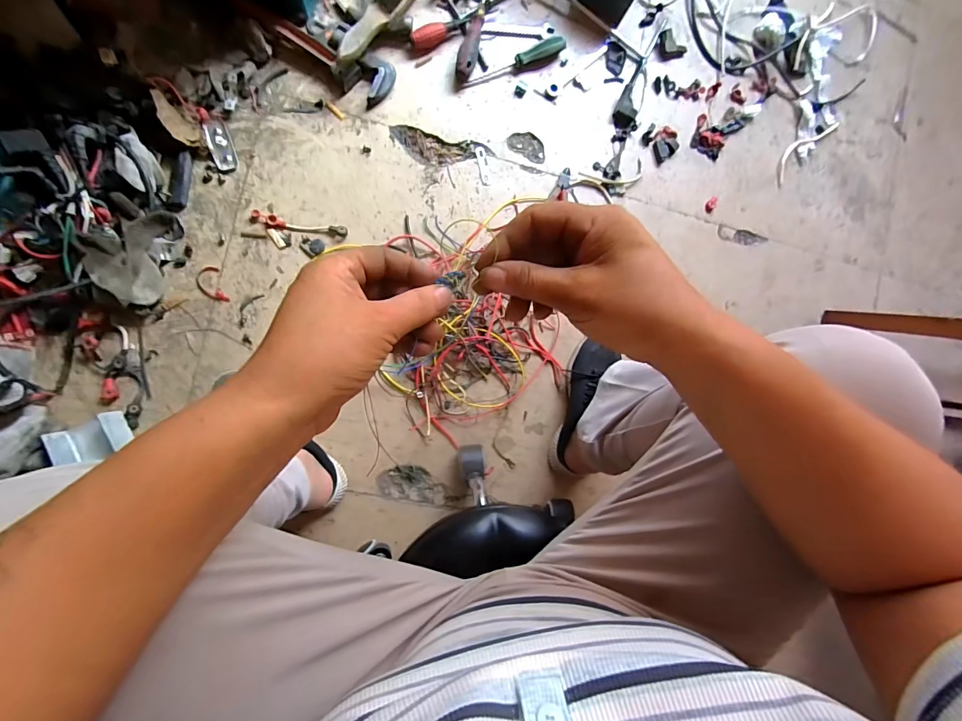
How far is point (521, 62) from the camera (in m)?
0.686
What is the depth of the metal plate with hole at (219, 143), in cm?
62.4
